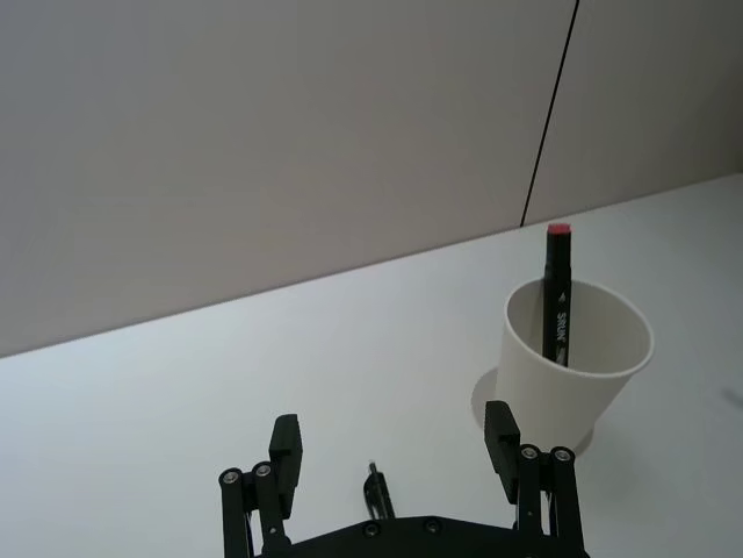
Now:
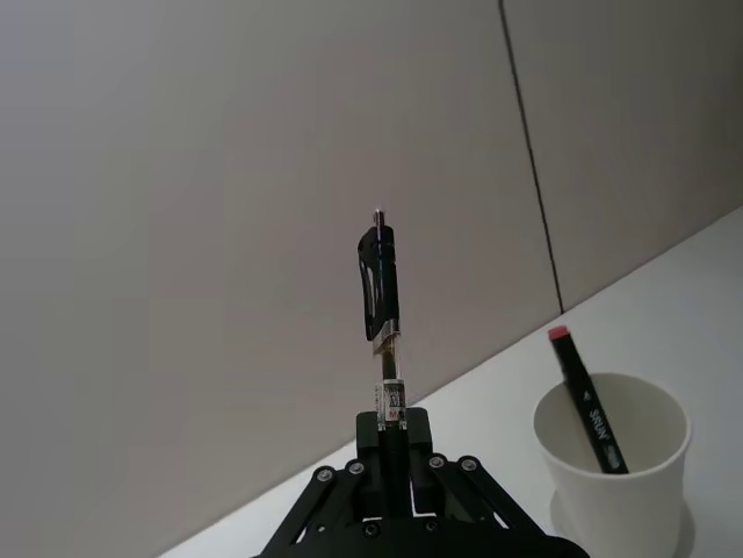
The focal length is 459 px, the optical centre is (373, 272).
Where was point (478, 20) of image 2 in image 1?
out of view
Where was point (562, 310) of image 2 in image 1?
[522, 224]
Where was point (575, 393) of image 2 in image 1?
[548, 293]
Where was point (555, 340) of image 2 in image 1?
[554, 235]
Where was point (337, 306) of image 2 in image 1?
[317, 139]
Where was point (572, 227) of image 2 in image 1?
[566, 146]
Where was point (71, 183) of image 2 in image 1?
out of view
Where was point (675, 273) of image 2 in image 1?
[631, 224]
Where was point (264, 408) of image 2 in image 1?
[206, 225]
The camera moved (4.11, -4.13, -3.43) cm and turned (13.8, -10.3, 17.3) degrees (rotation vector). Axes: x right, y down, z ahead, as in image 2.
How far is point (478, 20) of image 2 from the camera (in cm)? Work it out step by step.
Same point in image 1: out of view, so can't triangulate
Depth by eye: about 42.7 cm
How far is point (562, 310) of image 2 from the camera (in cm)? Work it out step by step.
Same point in image 1: (522, 224)
Lens distortion: small
Without the rotation = (522, 224) rotated by (-13.8, 10.3, -17.3) degrees = (611, 276)
Disparity in x = 611 - 562 = 49 px
Pixels from centre = 611 - 373 = 238 px
Depth = (focal length * move right - pixels from centre * move ahead) / disparity = (459 * 4.11 - 238 * (-3.43)) / 49 = (1886.49 - (-816.34)) / 49 = 2702.83 / 49 = 55.2 cm
